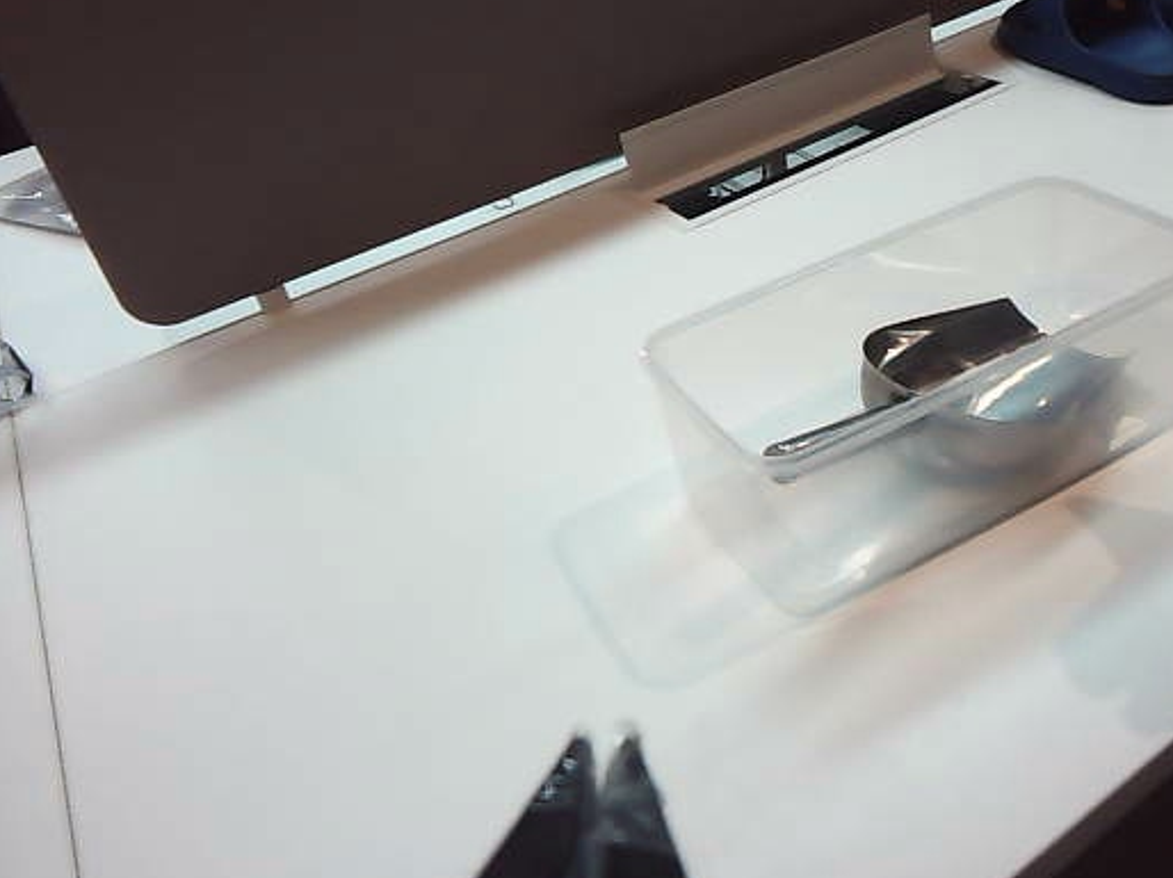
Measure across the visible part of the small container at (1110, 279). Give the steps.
Real size ≈ 17.3 cm
Edges: (894, 233), (1012, 512)
Size in the image = √((1012 − 894)² + (512 − 233)²) = 303 px
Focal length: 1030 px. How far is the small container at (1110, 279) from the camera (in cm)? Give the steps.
Distance = focal length × real size ÷ size in the image = 1030 × 17.3 ÷ 303 = 58.8 cm
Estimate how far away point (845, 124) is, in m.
1.028
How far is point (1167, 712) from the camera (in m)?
0.444
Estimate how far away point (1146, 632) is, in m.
0.478
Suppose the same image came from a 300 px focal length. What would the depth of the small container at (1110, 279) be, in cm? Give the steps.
Distance = focal length × real size ÷ size in the image = 300 × 17.3 ÷ 303 = 17.1 cm
